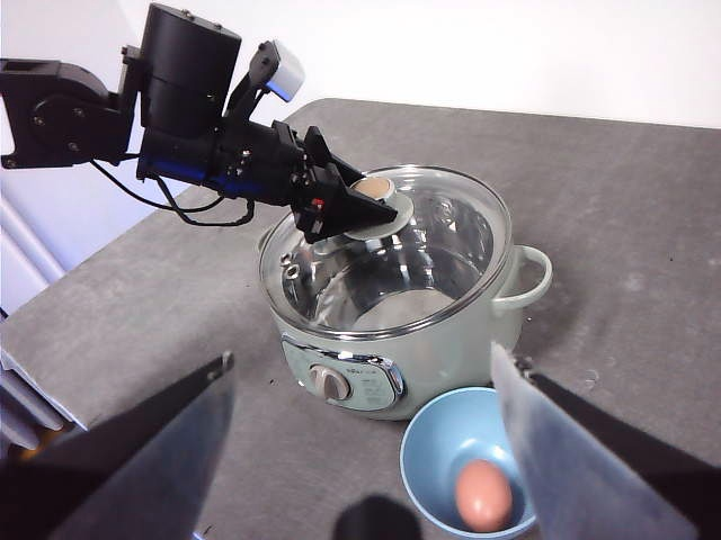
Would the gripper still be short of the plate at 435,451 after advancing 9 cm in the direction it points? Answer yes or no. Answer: yes
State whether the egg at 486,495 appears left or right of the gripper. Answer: right
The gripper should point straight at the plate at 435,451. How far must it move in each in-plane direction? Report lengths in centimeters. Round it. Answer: right by 6 cm, down by 23 cm
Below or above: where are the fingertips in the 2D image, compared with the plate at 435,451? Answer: above
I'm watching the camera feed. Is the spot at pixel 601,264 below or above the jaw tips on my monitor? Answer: above
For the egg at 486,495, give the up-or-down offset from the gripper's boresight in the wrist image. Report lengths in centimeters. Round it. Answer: down by 22 cm
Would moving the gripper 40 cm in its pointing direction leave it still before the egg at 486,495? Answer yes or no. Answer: no
